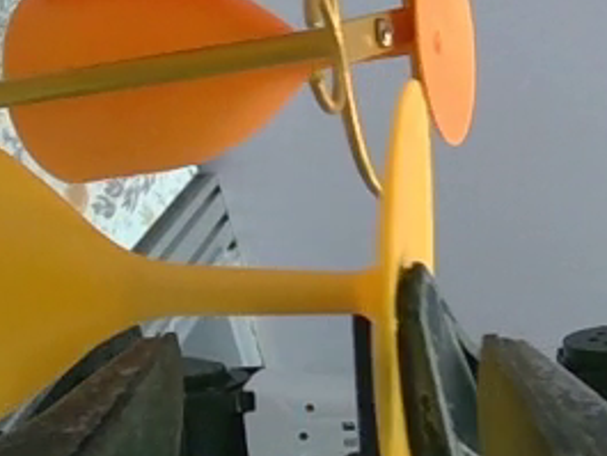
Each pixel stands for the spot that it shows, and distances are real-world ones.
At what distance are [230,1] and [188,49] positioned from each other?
0.033 m

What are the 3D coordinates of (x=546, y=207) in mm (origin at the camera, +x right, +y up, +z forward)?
(218, 18, 874)

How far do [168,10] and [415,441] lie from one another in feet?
0.784

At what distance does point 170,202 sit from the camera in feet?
2.876

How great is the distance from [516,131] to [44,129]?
54.3 centimetres

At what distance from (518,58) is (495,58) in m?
0.019

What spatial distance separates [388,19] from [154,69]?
81 millimetres

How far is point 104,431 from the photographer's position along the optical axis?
102 mm

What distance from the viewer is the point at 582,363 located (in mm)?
560

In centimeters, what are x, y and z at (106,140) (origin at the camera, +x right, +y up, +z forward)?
(-7.6, 3.4, 38.8)

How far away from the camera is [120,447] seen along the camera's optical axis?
0.097 metres

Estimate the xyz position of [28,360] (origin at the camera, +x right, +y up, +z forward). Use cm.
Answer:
(-5.0, -2.5, 18.4)

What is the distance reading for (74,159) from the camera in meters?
0.398

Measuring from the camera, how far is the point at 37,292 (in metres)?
0.181

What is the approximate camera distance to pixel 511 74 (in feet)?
2.701

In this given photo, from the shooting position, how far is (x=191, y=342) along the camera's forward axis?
89.3cm

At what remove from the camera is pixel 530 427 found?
0.338 feet
